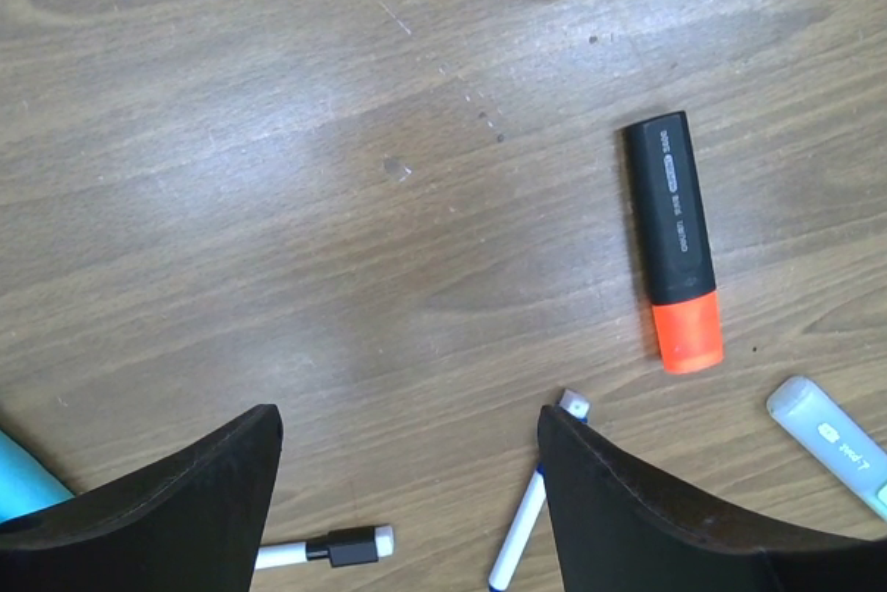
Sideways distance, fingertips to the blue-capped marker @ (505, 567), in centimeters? 4.2 cm to the right
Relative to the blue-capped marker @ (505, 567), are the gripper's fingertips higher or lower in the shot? Higher
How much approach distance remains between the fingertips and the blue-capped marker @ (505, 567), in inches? About 0.6 in
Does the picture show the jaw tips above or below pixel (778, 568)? Above
